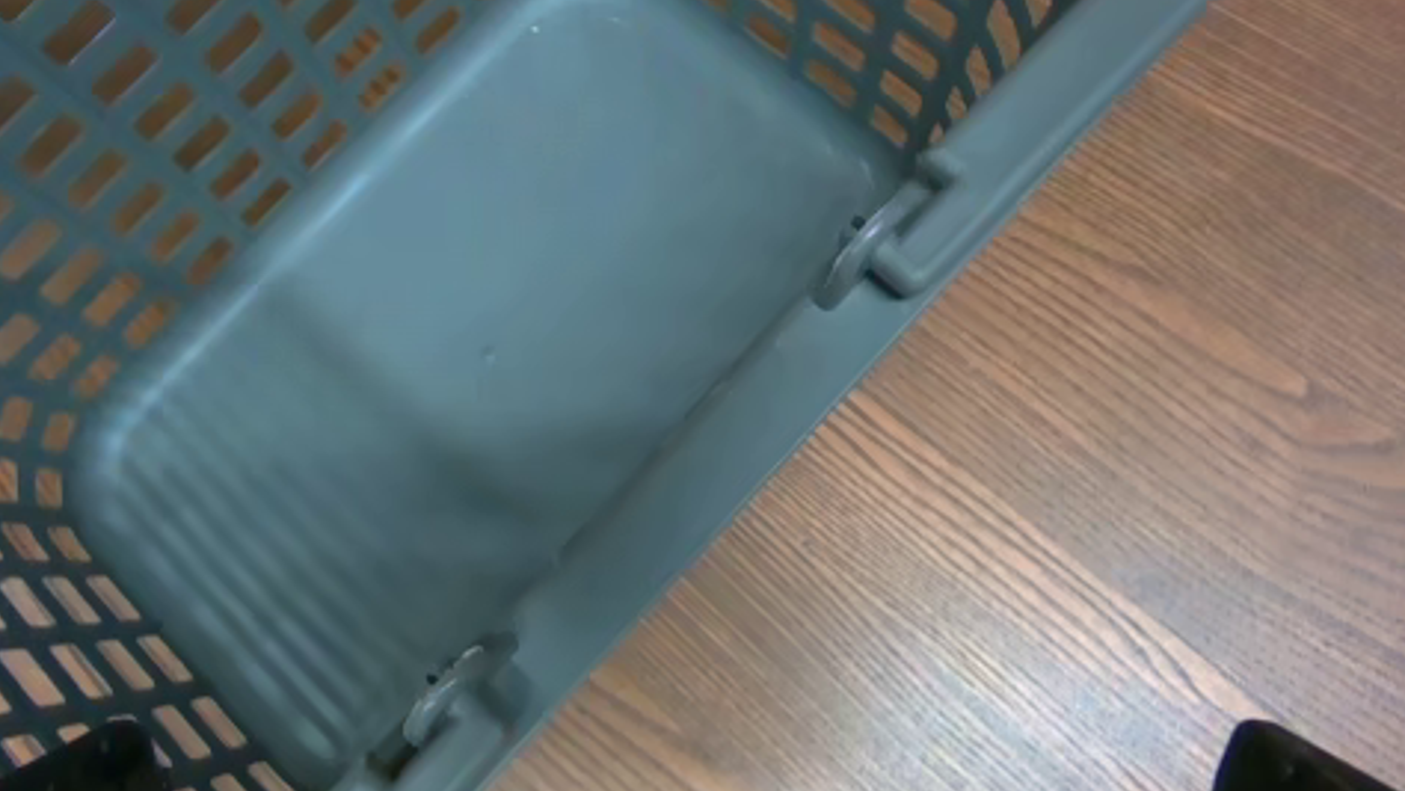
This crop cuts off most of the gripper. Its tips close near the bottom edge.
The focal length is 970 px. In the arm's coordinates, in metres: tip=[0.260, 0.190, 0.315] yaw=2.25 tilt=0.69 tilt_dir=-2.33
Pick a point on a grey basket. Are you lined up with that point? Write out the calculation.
Grey basket: at (312, 256)
Where the gripper would land if lowered vertically: (719, 696)
Gap right in the picture ~ -0.187 m
Gap up in the picture ~ 0.198 m
Picture right, in the arm's axes = (cos(yaw), sin(yaw)) = (cos(2.25), sin(2.25)) = (-0.628, 0.778)
Picture up, in the arm's axes = (-sin(yaw), cos(yaw)) = (-0.778, -0.628)
Move = gap right * picture right + gap up * picture up = -0.187 * (-0.628, 0.778) + 0.198 * (-0.778, -0.628) = (-0.037, -0.270) m
Goal = tip + move = (0.260, 0.190) + (-0.037, -0.270) = (0.223, -0.080) m
Length of the move = sqrt((-0.037)**2 + (-0.270)**2) = 0.273 m
Lined up (within 0.02 m)? 0.273 >= 0.02, so no
